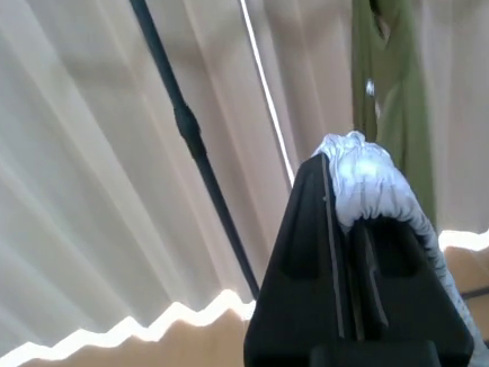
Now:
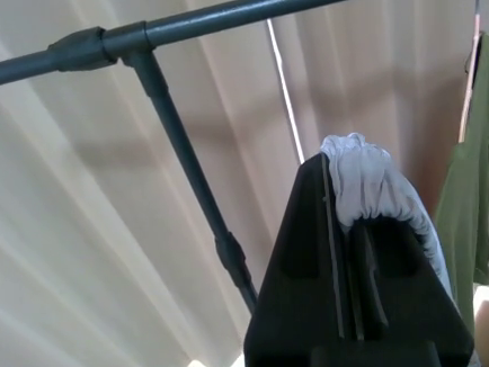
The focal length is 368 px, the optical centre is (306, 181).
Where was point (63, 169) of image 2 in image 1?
[53, 82]
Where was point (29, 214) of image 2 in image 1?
[23, 127]
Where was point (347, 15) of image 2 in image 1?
out of view
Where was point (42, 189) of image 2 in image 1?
[34, 102]
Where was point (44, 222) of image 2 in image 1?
[36, 136]
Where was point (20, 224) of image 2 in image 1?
[15, 137]
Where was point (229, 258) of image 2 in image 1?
[190, 139]
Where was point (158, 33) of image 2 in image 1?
out of view
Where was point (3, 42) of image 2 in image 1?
out of view
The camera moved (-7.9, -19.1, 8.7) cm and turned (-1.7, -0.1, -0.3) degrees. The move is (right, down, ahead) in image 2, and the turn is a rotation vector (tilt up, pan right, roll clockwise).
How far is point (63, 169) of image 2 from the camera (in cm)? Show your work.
Same point in image 1: (53, 82)
Lens distortion: small
Without the rotation = (53, 82) rotated by (1.7, 0.1, 0.3) degrees = (52, 69)
Shift in y = 69 - 169 = -100 px
Pixels from centre = 69 - 181 = -112 px
Depth = (focal length * move down - pixels from centre * move ahead) / shift = (368 * (-19.1) - (-112) * 8.7) / (-100) = (-7028.8 - (-974.4)) / (-100) = -6054.4 / (-100) = 60.5 cm
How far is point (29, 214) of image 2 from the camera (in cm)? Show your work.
Same point in image 1: (23, 127)
Lens distortion: small
Without the rotation = (23, 127) rotated by (1.7, 0.1, 0.3) degrees = (23, 114)
Shift in y = 114 - 214 = -100 px
Pixels from centre = 114 - 181 = -67 px
Depth = (focal length * move down - pixels from centre * move ahead) / shift = (368 * (-19.1) - (-67) * 8.7) / (-100) = (-7028.8 - (-582.9)) / (-100) = -6445.9 / (-100) = 64.5 cm
